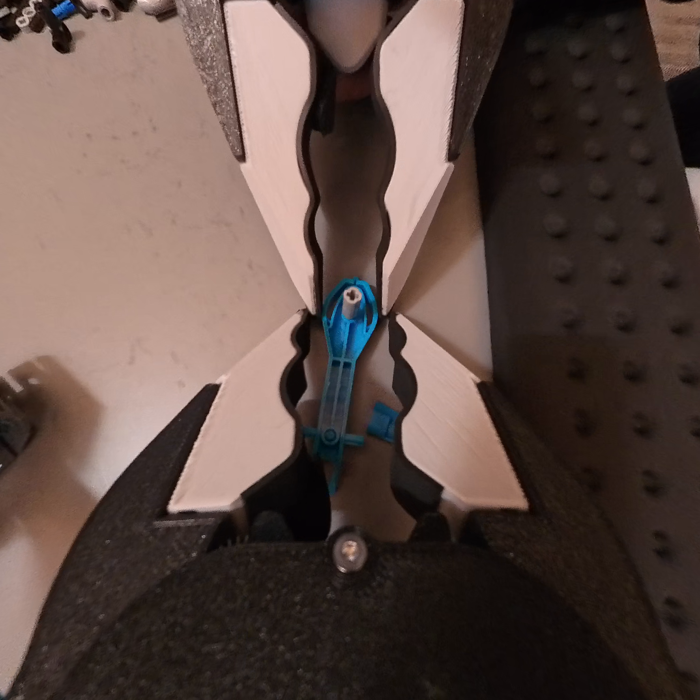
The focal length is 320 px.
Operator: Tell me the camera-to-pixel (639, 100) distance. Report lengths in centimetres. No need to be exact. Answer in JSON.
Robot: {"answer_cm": 16}
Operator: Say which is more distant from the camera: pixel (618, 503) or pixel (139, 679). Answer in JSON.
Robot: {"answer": "pixel (618, 503)"}
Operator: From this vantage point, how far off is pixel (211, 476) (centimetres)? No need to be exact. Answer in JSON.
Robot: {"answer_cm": 7}
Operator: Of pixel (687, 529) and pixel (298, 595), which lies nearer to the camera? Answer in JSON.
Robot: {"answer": "pixel (298, 595)"}
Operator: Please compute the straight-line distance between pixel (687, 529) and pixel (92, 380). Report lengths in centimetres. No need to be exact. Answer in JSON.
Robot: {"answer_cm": 25}
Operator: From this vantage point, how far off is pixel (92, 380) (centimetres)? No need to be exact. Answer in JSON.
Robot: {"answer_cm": 15}
